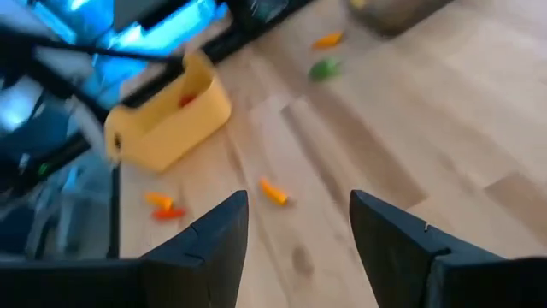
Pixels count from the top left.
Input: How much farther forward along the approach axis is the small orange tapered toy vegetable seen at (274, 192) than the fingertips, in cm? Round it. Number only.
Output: 22
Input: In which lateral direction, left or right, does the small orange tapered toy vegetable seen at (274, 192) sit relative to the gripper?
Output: left
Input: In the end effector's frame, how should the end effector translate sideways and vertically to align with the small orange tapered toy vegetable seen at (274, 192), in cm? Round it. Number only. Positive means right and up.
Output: -2, -11
